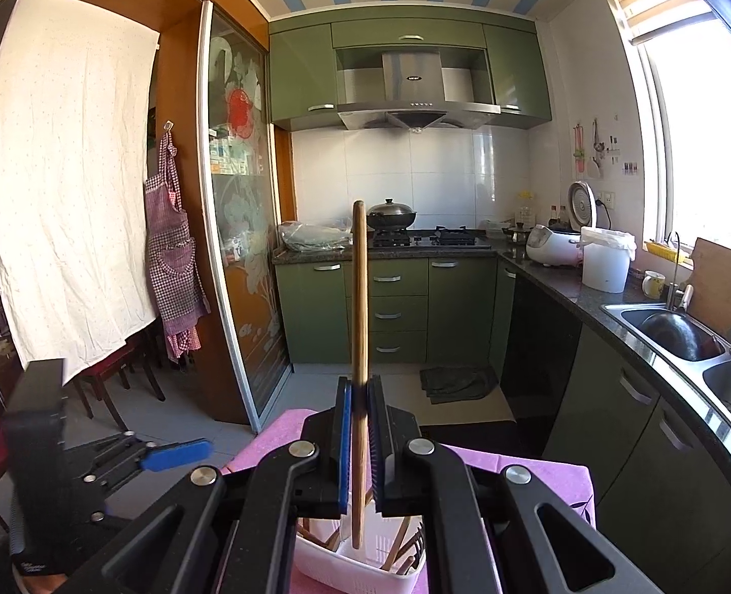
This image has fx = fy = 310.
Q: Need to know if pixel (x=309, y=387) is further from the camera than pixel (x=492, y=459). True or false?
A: True.
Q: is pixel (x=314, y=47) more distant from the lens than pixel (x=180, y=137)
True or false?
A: True.
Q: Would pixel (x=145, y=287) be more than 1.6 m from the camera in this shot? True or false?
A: False.
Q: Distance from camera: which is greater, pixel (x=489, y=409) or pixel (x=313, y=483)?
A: pixel (x=489, y=409)
